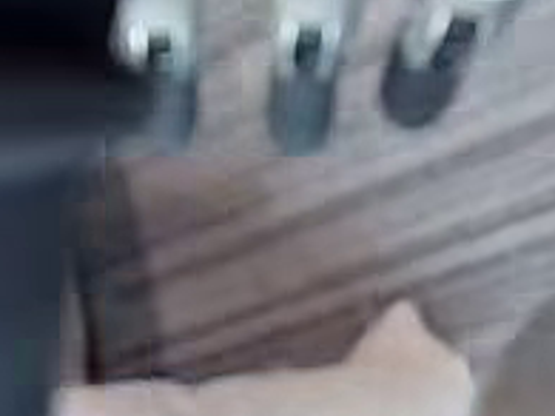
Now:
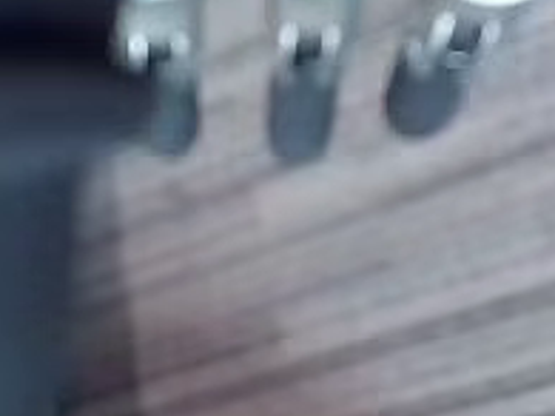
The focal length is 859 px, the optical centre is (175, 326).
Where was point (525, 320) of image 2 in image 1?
[481, 168]
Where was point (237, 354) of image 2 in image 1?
[232, 216]
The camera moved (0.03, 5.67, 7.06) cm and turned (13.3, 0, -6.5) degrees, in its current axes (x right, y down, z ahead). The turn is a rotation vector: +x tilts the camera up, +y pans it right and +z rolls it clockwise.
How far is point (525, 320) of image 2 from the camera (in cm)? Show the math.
In image 1: (481, 168)
Lens distortion: small
With the camera's turn undone = (481, 168) rotated by (-13.3, 0, 6.5) degrees = (482, 404)
Parallax in y = 404 - 320 = 84 px
Pixels from centre = 404 - 326 = 78 px
Depth = (focal length * move down - pixels from centre * move ahead) / parallax = (859 * 5.67 - 78 * 7.06) / 84 = (4870.53 - 550.68) / 84 = 4319.85 / 84 = 51.4 cm
